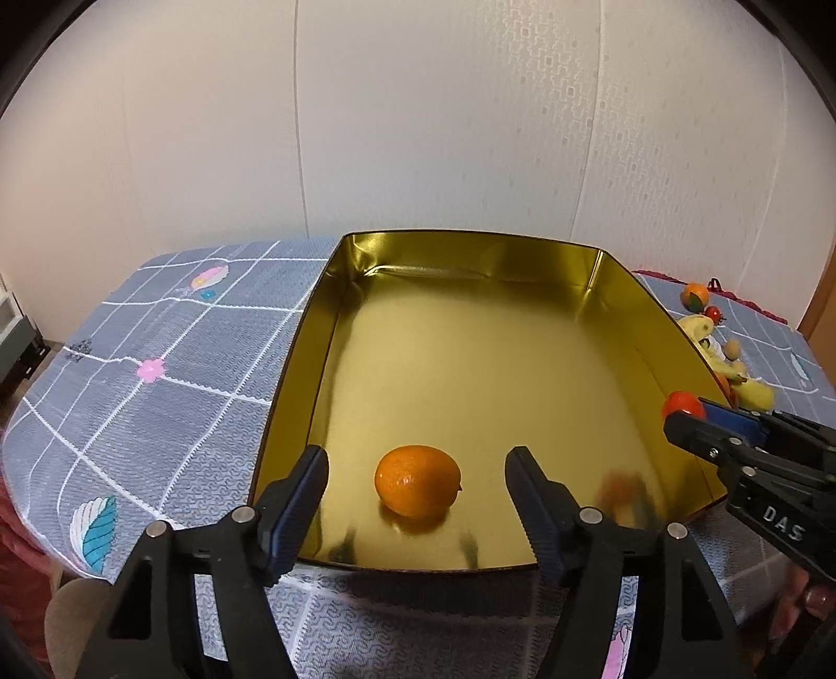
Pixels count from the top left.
If this image were projected onto a thin screen and watched from behind the screen, would the red tomato at <686, 401> appear to the left or right of the oval orange fruit at <416, 479>? Answer: left
A bar sliding in from the right side of the image would reach which one last, the red tomato at <686, 401> or the oval orange fruit at <416, 479>? Answer: the oval orange fruit
Turning the photo upside down by flipping it top to bottom, on which side would the blue checked cloth at <146, 418> appear, left or right? Answer: left
Would a small pan to the left move the blue checked cloth at <146, 418> closer to the edge of the picture? Answer: no
